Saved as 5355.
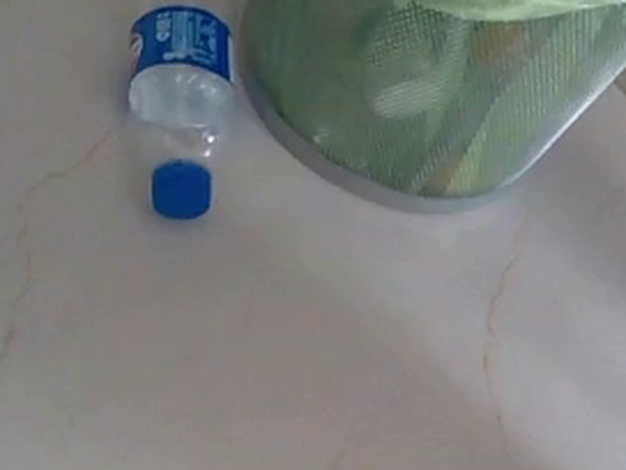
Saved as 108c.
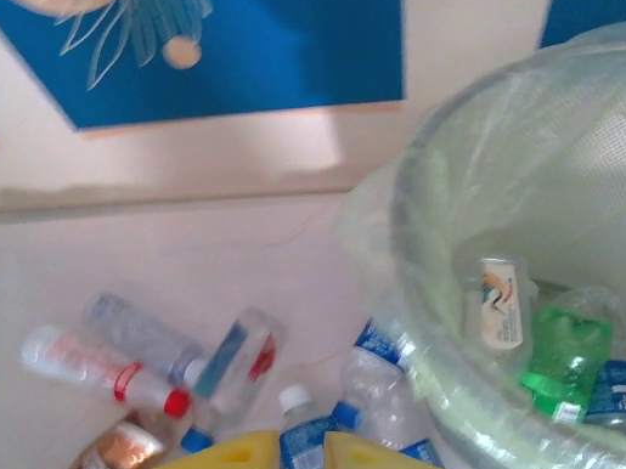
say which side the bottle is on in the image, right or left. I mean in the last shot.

Left.

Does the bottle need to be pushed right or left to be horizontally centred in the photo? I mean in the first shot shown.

Right.

